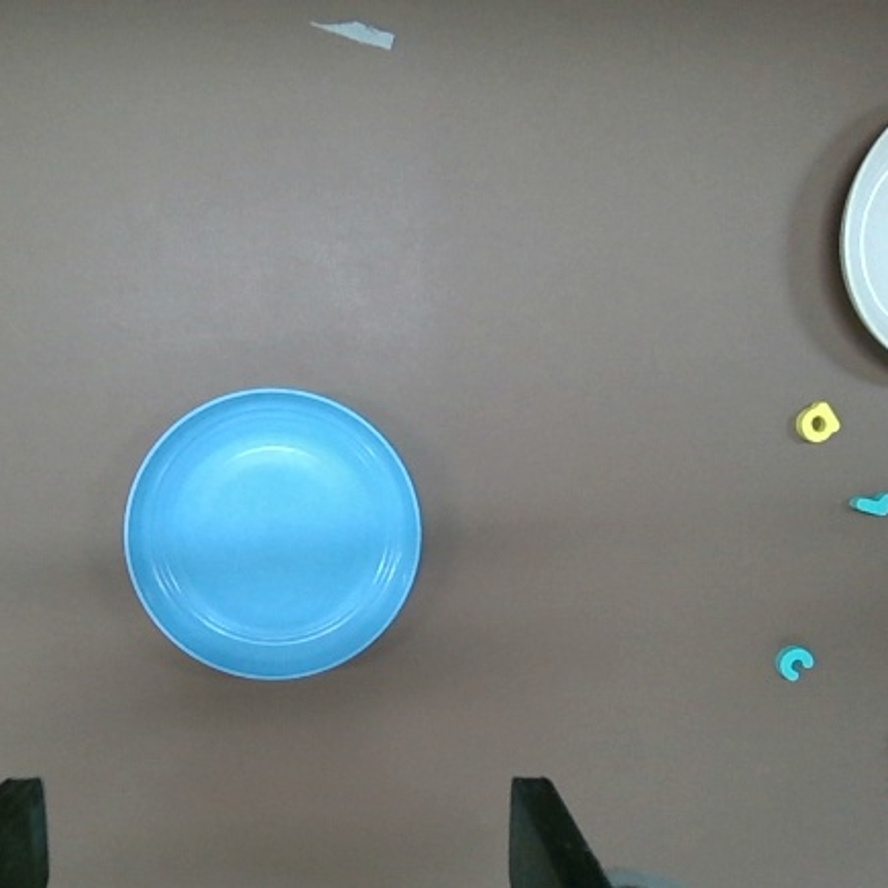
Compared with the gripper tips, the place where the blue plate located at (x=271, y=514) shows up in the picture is higher.
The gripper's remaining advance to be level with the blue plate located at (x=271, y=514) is 38.3 centimeters.
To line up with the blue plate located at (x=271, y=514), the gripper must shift left.
